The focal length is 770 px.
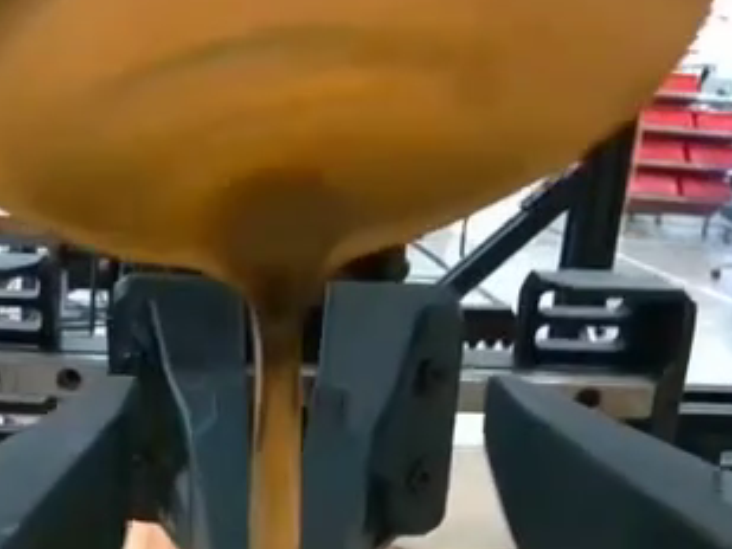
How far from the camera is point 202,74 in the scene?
0.294ft

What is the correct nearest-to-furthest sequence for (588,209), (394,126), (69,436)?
(69,436) → (394,126) → (588,209)

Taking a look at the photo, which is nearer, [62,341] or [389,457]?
[389,457]

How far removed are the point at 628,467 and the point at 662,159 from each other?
626.8cm

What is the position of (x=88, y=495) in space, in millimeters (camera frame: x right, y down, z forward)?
(-29, 24, 78)

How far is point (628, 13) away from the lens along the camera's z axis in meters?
0.097

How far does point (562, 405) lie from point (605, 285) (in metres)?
0.098

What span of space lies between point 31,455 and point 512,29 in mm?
73

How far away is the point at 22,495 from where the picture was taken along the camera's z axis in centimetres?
6.4

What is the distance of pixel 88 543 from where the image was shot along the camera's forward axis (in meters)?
0.078

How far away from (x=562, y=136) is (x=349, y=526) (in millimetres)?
67

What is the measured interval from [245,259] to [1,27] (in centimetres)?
4.3

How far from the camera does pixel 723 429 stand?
761mm

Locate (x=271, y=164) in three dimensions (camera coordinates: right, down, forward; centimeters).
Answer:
(-1.3, -1.4, 10.0)

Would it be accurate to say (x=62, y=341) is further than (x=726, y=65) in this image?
No

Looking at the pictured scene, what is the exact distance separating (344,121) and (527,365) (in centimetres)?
11.8

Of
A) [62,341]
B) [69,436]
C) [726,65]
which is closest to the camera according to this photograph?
[69,436]

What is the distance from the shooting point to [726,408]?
77.8cm

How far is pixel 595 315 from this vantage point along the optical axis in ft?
0.641

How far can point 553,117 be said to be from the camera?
10.5 cm

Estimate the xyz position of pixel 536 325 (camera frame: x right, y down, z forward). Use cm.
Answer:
(4.1, 1.2, 19.5)

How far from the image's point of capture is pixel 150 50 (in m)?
0.087

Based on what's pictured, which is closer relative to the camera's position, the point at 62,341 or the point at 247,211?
the point at 247,211
